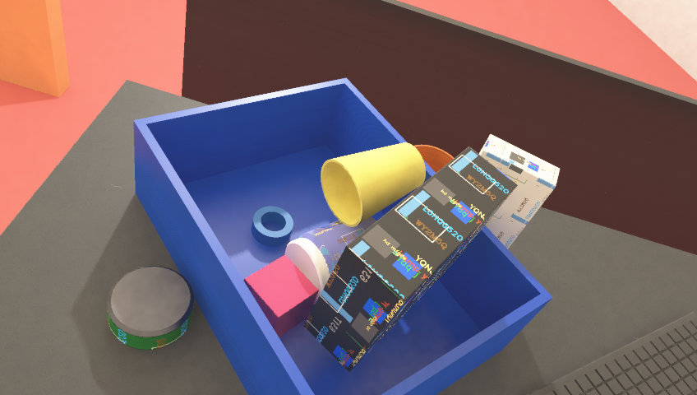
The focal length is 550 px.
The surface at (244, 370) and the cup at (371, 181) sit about 235 millimetres from each other.
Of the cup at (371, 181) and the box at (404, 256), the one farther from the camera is the cup.
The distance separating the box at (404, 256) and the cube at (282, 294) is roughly 179 millimetres.
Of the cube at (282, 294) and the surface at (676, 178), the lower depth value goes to the cube at (282, 294).
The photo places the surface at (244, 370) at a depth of 546 millimetres.
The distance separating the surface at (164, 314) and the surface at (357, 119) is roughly 368 millimetres.
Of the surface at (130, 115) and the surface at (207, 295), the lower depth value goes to the surface at (207, 295).
